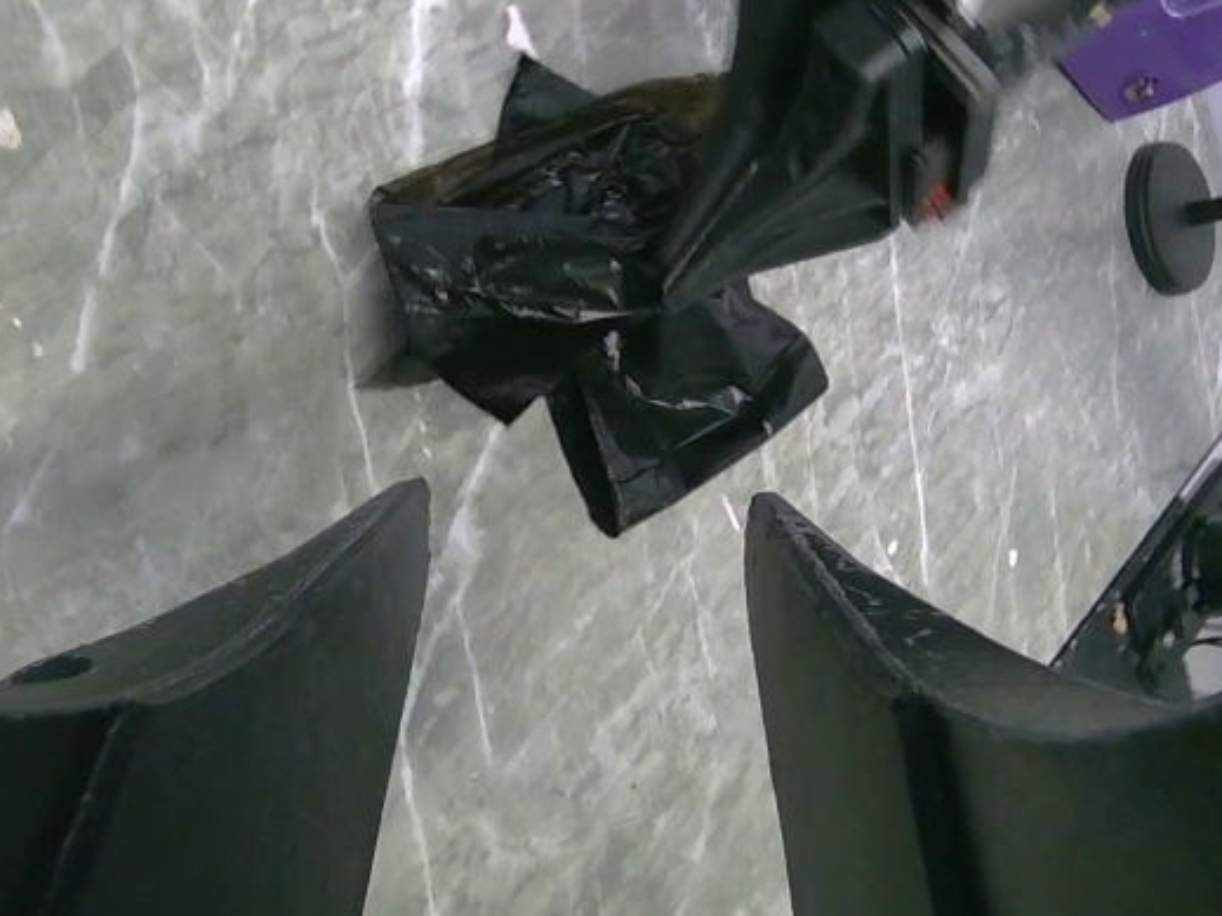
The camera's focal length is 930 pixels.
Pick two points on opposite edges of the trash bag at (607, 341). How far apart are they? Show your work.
Real size ≈ 17.1 cm
Edge pixels: (513, 78), (667, 506)
Apparent size = sqrt((667 - 513)^2 + (506 - 78)^2) = 455 px
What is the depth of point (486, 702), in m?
0.326
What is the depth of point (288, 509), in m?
0.290
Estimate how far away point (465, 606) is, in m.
0.324
